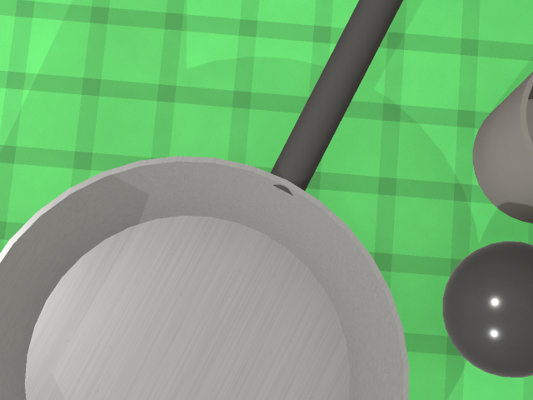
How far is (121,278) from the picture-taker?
1.801 feet

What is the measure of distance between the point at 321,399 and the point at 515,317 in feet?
0.408

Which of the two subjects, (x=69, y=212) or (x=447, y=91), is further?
(x=447, y=91)

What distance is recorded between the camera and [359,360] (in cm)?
53.7

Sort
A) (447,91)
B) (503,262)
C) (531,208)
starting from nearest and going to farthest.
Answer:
(503,262) < (531,208) < (447,91)

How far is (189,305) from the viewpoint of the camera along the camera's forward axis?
54.8 centimetres

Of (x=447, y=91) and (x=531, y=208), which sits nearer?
(x=531, y=208)

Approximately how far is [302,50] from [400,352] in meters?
0.195

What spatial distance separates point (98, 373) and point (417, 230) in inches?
8.04

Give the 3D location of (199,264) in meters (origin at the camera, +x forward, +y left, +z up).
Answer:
(0.552, 0.039, -0.038)

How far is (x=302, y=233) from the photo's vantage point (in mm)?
539

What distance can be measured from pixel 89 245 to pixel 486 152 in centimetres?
23.5

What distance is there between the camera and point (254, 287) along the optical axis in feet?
1.806

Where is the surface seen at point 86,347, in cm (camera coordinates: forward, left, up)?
(54.2, 10.3, -8.4)

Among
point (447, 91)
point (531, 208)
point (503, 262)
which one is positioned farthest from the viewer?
point (447, 91)

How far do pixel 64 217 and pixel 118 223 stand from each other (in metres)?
0.036

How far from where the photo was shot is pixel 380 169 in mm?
568

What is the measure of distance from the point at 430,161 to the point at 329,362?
0.444 ft

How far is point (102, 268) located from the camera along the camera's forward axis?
55.0cm

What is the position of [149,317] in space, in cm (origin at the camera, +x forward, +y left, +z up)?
(54.6, 6.8, -6.8)

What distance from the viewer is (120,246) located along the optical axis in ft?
1.811

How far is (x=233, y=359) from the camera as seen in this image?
1.782 feet
